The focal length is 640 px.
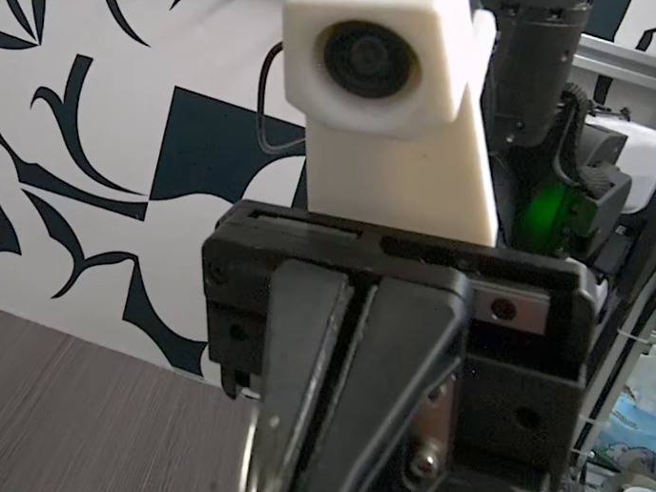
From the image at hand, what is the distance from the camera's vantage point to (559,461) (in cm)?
17.4

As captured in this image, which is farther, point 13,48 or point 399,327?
point 13,48

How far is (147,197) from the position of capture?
2.434 ft

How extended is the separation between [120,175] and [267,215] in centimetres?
59.7

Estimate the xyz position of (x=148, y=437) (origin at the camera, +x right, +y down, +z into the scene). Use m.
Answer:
(-0.183, 0.176, 0.638)

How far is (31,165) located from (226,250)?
65.5cm

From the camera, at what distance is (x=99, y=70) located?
0.689 metres

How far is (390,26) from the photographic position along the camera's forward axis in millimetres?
114

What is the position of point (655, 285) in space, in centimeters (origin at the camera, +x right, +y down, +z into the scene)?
(33.2, 3.3, 73.7)

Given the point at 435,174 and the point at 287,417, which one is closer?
the point at 287,417

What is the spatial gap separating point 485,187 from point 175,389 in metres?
0.613

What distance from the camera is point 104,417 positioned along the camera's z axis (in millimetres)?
638

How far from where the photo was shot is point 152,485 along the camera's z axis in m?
0.588

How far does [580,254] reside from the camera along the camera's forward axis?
0.944ft

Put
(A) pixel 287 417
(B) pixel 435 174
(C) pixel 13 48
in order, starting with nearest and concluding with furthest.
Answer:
1. (A) pixel 287 417
2. (B) pixel 435 174
3. (C) pixel 13 48

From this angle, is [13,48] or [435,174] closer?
[435,174]

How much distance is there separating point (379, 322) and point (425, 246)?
3.3 centimetres

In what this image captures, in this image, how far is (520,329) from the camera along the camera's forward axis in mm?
171

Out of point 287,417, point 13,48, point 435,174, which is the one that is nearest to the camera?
point 287,417

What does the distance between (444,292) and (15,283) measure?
0.761 m

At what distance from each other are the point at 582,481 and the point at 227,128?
1.812 ft

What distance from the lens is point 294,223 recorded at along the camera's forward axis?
181 millimetres

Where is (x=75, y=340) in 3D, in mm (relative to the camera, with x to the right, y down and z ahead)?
(-296, 102, 722)
